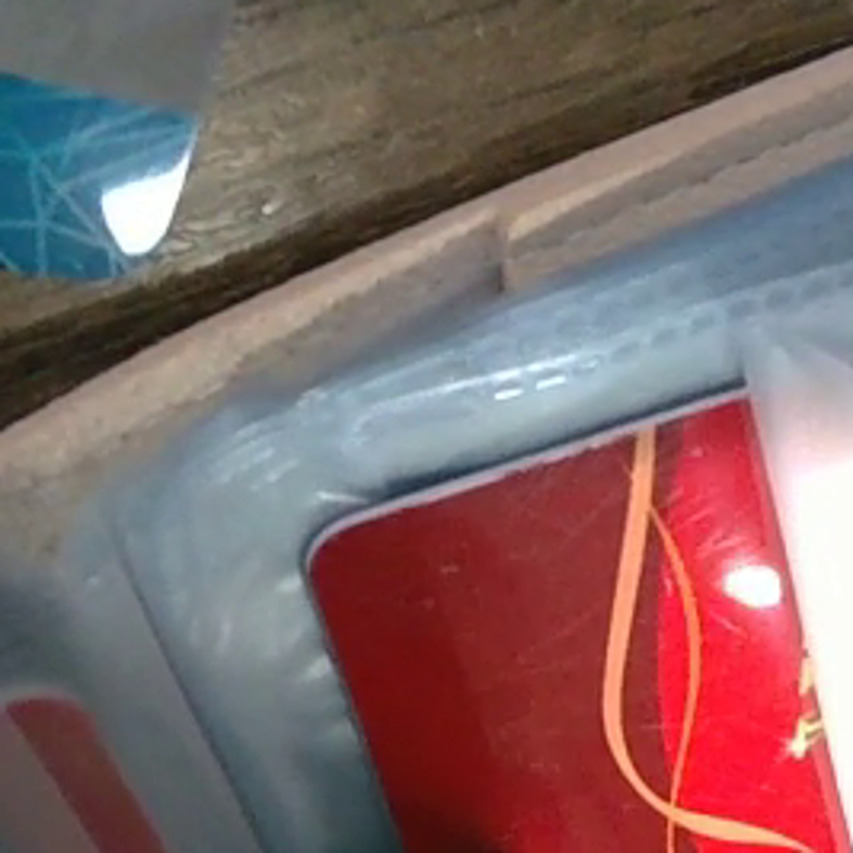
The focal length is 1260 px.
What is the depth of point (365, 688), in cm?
7.3
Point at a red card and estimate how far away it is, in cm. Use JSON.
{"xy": [567, 640], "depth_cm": 7.8}
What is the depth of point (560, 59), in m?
0.062
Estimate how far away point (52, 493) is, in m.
0.057
